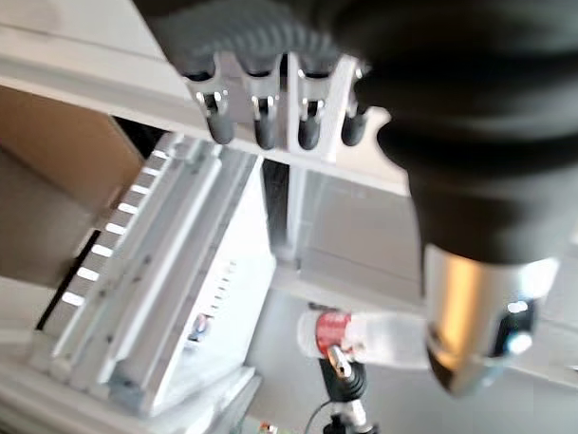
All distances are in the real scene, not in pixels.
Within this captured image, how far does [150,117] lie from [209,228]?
142mm

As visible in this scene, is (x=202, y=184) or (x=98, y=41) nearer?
(x=98, y=41)

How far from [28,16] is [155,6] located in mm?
356

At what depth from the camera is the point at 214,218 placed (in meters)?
0.391

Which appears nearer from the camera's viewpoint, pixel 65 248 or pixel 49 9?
pixel 49 9

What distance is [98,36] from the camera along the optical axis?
0.298 meters

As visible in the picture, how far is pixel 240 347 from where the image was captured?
0.909 m

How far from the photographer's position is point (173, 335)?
12.68 inches

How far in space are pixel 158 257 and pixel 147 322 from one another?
75mm

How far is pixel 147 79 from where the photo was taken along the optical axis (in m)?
0.327

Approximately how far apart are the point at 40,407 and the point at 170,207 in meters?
0.238

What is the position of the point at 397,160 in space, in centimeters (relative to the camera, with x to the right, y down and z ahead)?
(2.5, -1.3, 6.8)

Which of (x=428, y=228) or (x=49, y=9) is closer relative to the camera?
(x=428, y=228)

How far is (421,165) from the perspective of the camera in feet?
0.201

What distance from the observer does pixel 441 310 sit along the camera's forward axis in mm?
84

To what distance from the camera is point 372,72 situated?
0.062 metres

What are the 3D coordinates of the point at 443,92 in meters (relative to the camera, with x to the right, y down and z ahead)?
(0.026, -0.021, 0.051)

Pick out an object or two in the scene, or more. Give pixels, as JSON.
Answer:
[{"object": "clear bottle", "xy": [366, 335]}, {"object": "brown panel", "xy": [44, 156]}, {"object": "white drawer", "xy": [167, 299]}]
